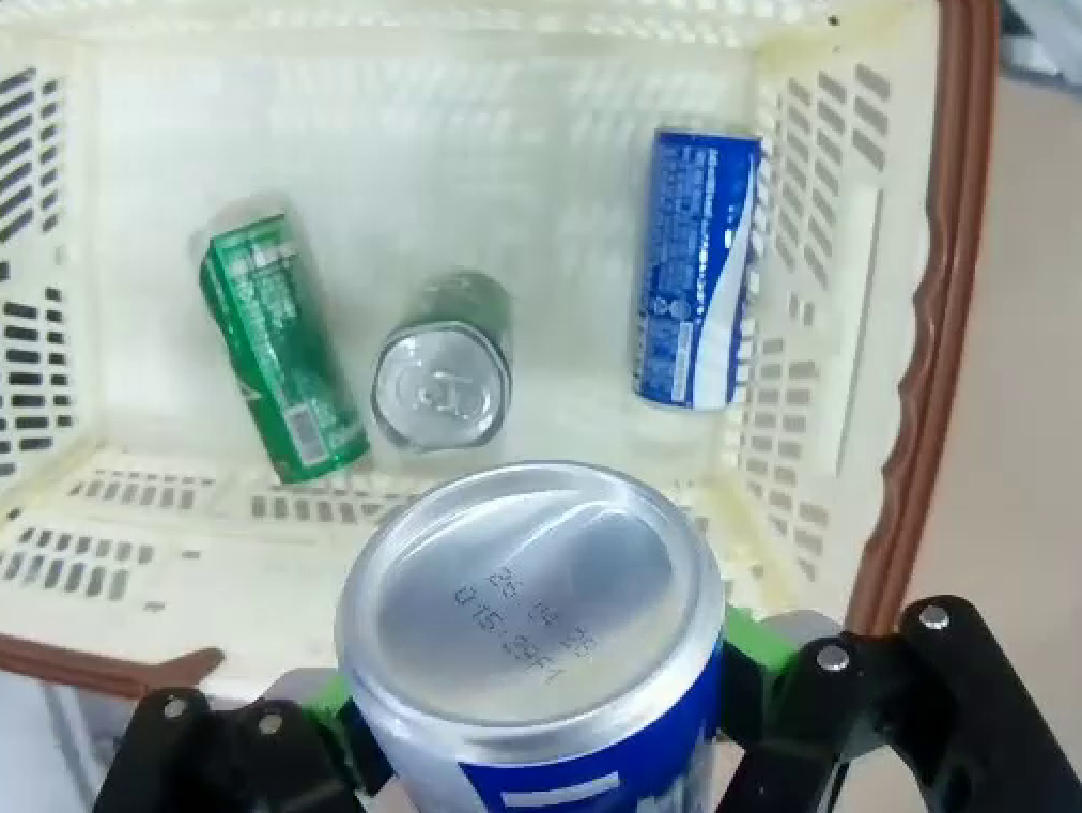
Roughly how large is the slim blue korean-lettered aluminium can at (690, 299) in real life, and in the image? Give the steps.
True size ≈ 12.5 cm
Opposite edges: (680, 404), (708, 136)
Size in pixels = √((708 - 680)² + (404 - 136)²) = 269 px
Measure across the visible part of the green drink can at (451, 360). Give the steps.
True size ≈ 4.7 cm
Opposite edges: (379, 360), (509, 360)
Size in pixels = 509 - 379 = 130 px
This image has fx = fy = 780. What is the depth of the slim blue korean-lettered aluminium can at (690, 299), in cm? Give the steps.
Depth = focal length × true size / size in pixels = 780 × 12.5 / 269 = 36.2 cm
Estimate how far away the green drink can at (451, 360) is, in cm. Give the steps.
Depth = focal length × true size / size in pixels = 780 × 4.7 / 130 = 28.2 cm
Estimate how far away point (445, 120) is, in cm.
38.1
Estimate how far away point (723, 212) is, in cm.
34.0
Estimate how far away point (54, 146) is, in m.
0.347
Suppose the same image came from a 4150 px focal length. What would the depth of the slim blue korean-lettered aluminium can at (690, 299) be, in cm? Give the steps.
Depth = focal length × true size / size in pixels = 4150 × 12.5 / 269 = 192.8 cm
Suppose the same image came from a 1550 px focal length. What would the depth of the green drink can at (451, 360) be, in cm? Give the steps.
Depth = focal length × true size / size in pixels = 1550 × 4.7 / 130 = 56.0 cm
